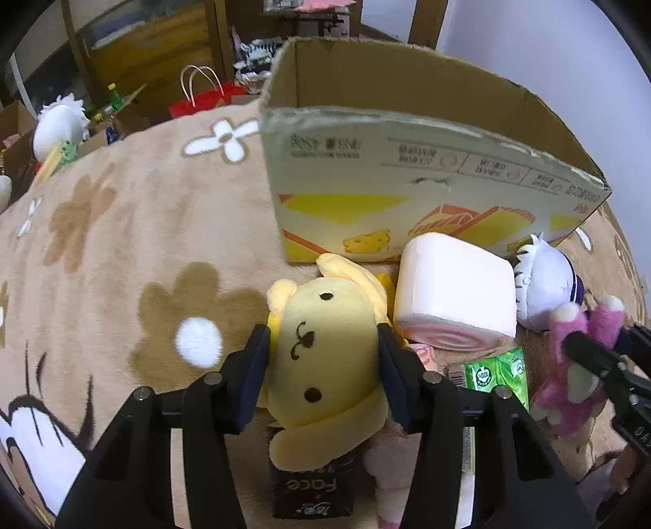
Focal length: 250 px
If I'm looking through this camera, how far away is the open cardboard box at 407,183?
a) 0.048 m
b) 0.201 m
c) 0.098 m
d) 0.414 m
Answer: c
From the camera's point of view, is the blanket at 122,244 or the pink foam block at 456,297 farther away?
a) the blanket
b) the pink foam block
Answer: a
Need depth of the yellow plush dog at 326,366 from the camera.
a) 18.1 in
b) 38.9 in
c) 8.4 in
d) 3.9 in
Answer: d
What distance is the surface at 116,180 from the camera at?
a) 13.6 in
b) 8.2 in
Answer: b
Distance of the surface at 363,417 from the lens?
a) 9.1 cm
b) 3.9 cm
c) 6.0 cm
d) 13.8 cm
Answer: a
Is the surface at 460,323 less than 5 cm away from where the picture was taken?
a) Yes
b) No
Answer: b
